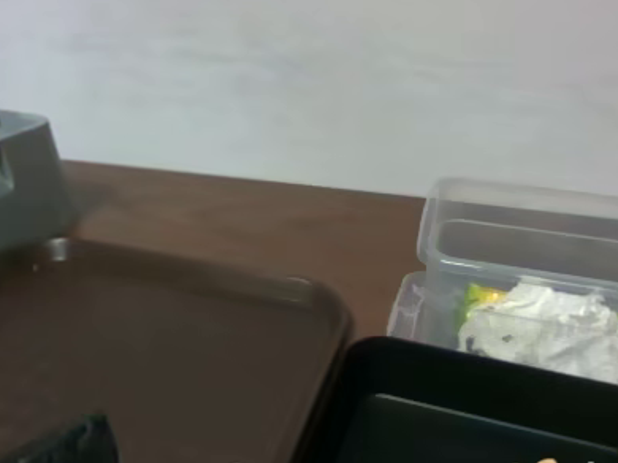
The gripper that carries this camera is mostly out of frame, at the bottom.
Input: is the tub at pixel x=617, y=243 left of the jaws
Output: Nope.
Input: How much farther forward along the tool axis is the tub at pixel x=617, y=243 than the fingertips? Answer in mm. A rough figure will do. Reply in plain English.
Output: Something like 286 millimeters.
Input: How far ahead, along the approach direction, is the black tray at pixel x=395, y=397 from the gripper fingers? Answer in mm. A rough figure will do. Reply in plain English.
Output: Approx. 195 millimeters.
Input: Need the left-right offset of the black tray at pixel x=395, y=397 wrt the fingertips. Answer in mm. A rough figure will do. Reply in plain English.
Output: 23 millimeters to the right or so.
